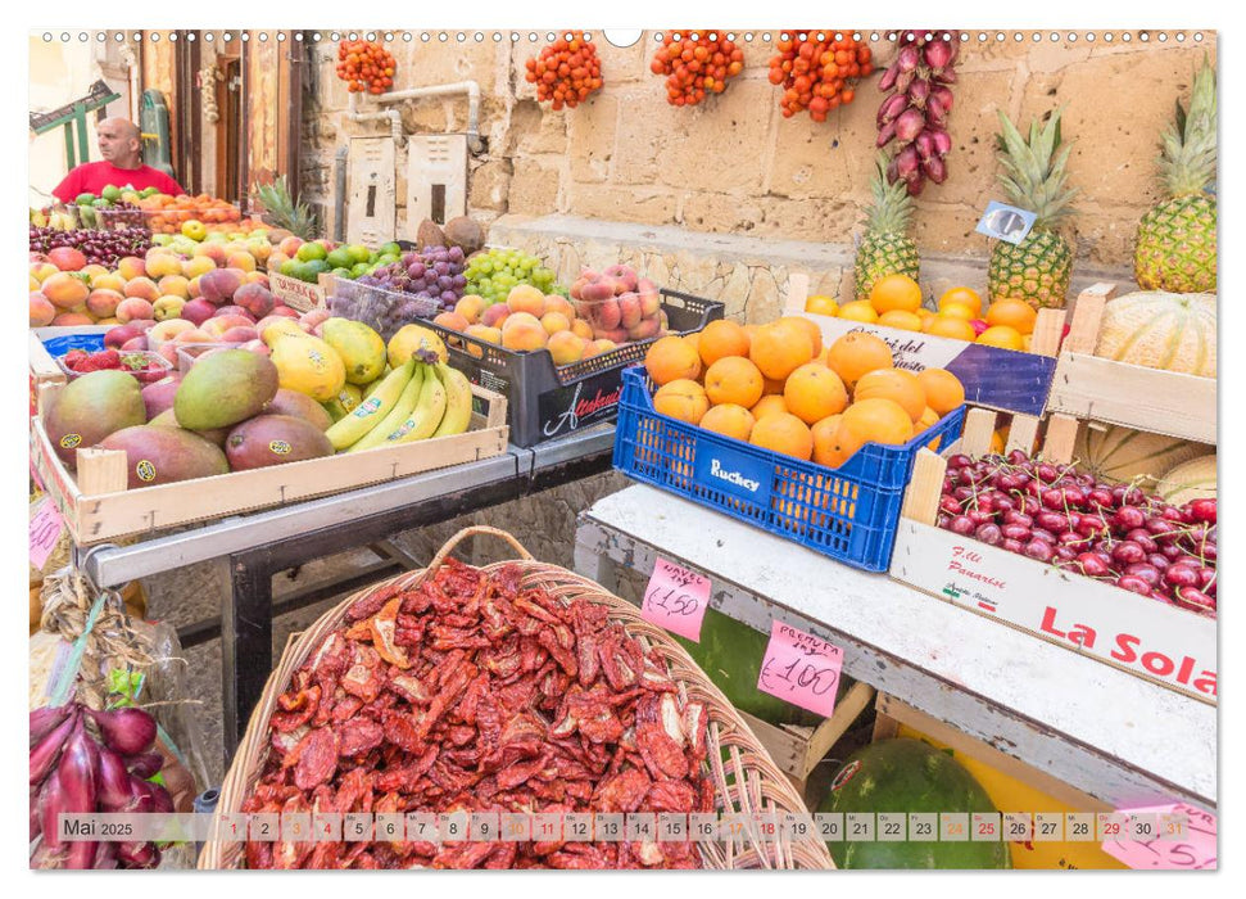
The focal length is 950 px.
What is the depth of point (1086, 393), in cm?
127.5
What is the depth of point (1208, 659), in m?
0.911
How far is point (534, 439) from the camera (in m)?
1.447
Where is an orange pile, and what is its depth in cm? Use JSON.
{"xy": [796, 388], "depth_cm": 122.1}
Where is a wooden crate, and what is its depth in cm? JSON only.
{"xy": [239, 492], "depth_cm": 113.4}
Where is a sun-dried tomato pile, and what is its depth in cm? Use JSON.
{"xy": [480, 726], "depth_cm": 101.1}
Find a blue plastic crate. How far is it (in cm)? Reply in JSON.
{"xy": [775, 479], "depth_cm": 118.9}
